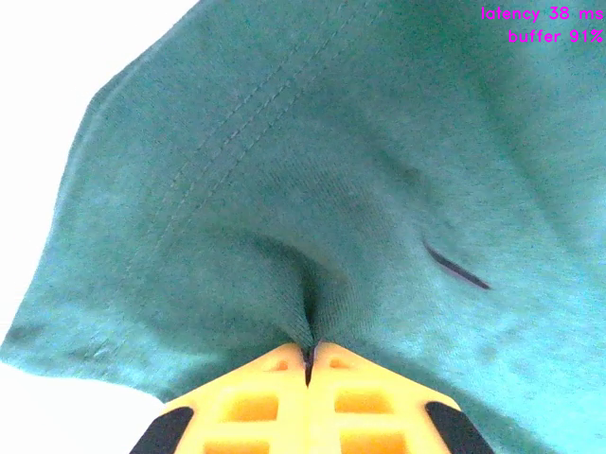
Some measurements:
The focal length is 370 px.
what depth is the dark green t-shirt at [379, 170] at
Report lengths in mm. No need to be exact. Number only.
89
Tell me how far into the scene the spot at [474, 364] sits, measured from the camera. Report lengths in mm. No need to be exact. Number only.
105
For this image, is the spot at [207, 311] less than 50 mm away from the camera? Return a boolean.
False
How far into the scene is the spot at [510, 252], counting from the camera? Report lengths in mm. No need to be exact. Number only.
98
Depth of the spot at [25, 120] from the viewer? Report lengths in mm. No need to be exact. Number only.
74
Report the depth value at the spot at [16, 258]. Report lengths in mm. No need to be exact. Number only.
85
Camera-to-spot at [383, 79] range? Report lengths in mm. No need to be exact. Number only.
85
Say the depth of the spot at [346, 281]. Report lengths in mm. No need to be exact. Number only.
94
